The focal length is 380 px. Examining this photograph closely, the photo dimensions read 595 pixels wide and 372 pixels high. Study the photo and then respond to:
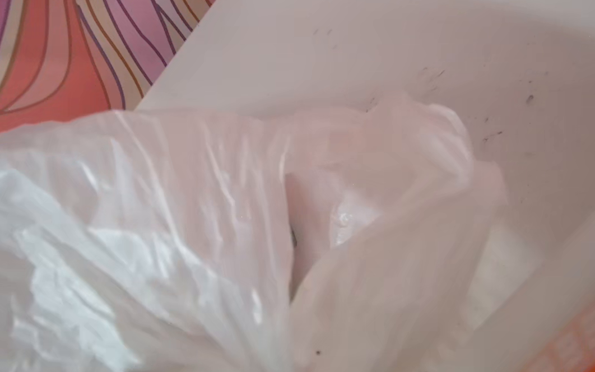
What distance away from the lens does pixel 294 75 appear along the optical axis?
33.3 centimetres

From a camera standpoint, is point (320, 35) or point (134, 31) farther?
point (134, 31)

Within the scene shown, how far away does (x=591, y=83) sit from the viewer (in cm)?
22.5

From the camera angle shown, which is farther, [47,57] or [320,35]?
[47,57]

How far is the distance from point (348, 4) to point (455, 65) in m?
0.117

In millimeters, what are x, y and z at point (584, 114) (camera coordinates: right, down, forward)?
(160, -38, 222)

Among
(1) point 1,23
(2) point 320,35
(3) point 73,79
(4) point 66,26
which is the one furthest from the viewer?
(3) point 73,79

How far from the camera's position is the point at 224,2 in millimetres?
419

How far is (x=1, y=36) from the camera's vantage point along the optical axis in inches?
14.74

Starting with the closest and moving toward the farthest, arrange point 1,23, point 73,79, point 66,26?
point 1,23, point 66,26, point 73,79

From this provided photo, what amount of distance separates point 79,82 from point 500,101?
45.1 cm

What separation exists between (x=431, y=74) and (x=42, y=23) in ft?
1.320

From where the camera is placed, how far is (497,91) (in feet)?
0.813

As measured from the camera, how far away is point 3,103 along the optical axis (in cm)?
40.8

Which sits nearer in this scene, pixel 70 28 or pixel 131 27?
pixel 70 28

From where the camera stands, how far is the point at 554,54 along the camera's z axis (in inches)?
9.44

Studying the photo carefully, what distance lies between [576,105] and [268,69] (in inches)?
9.18

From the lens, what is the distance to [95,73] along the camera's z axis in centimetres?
45.3

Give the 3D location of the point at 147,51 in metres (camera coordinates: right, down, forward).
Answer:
(-0.199, -0.166, 0.479)

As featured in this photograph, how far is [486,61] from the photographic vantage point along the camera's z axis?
258mm

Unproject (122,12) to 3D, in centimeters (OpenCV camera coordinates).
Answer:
(-21.1, -19.6, 43.7)

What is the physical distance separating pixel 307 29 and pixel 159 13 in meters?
0.230

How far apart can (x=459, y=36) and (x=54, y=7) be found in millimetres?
405
